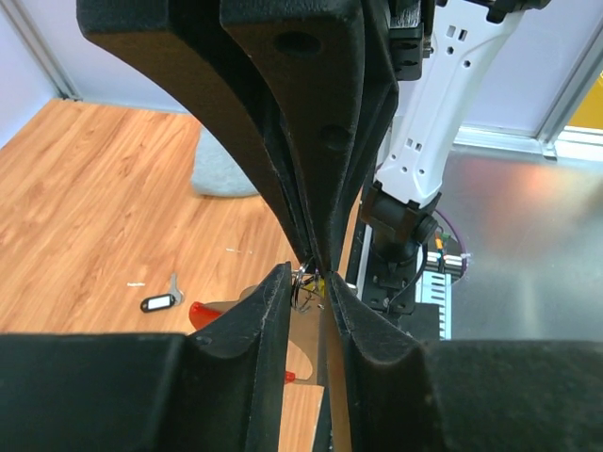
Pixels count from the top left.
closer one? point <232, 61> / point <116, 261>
point <232, 61>
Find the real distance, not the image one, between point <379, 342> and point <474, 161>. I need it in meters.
0.659m
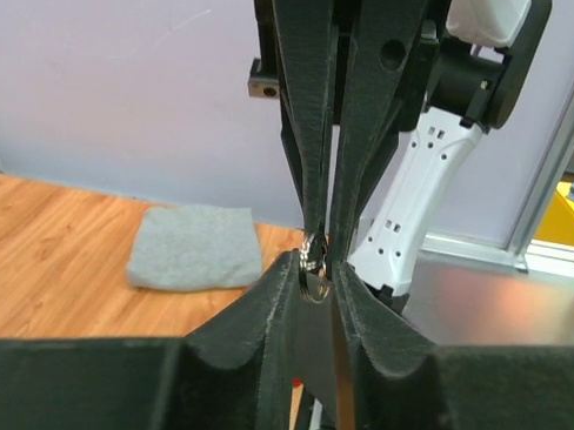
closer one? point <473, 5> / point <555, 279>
point <473, 5>
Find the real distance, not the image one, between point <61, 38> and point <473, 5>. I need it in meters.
0.667m
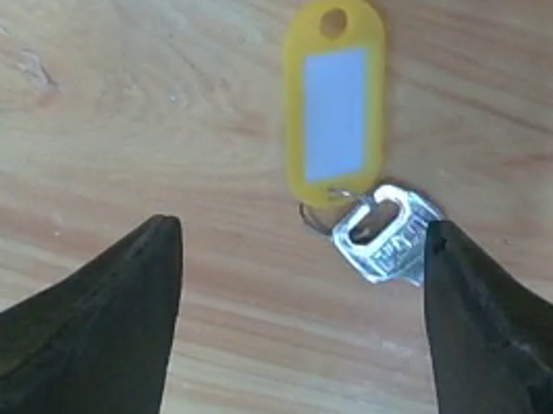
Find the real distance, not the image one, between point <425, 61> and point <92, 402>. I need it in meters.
0.100m
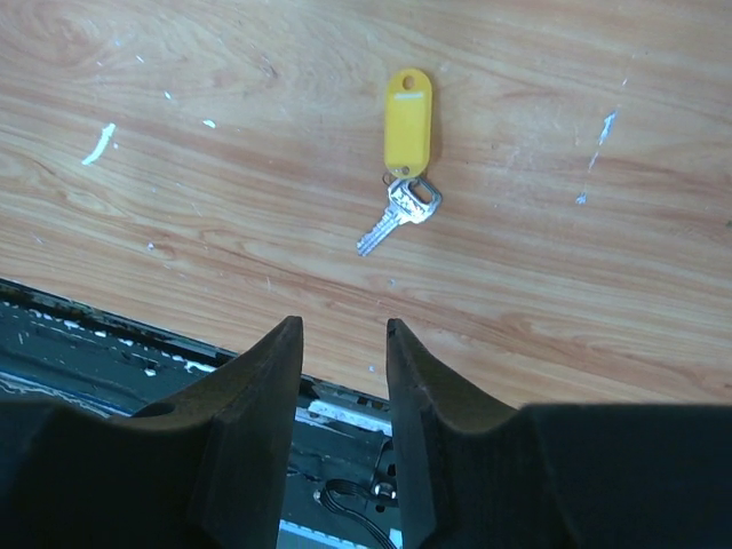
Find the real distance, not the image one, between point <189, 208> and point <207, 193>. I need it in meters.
0.016m
